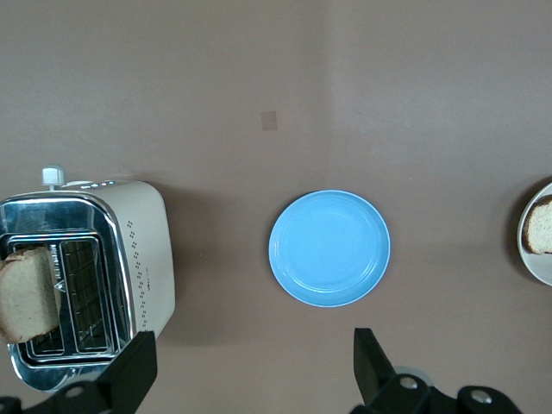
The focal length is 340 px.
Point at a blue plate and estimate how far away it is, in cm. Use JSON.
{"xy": [330, 243], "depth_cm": 55.8}
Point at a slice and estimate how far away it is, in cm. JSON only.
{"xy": [29, 297], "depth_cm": 37.3}
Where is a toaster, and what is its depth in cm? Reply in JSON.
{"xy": [102, 230], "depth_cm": 37.2}
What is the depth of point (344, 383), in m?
0.611
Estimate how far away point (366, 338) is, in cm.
13.5
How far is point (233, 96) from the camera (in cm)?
52.0
